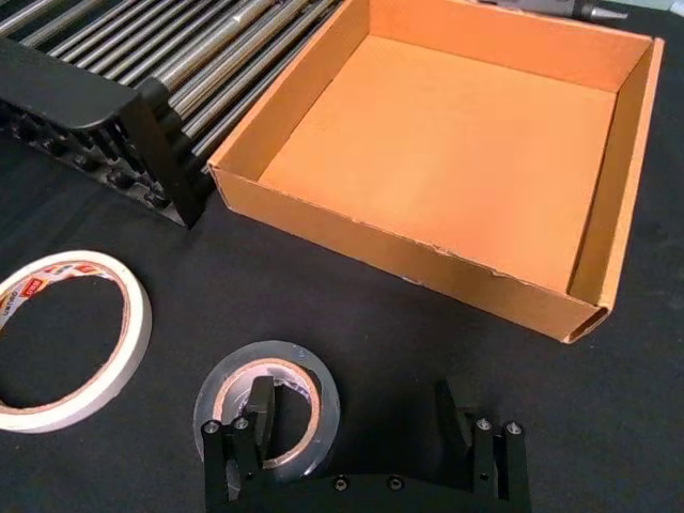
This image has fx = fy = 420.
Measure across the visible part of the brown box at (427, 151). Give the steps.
Actual span ~ 20.3 cm
Opposite edges: (249, 114), (635, 195)
Span in the image = sqrt((635 - 249)**2 + (195 - 114)**2) = 394 px
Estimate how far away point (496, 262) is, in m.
0.225
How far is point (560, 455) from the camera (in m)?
0.176
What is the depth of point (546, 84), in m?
0.296
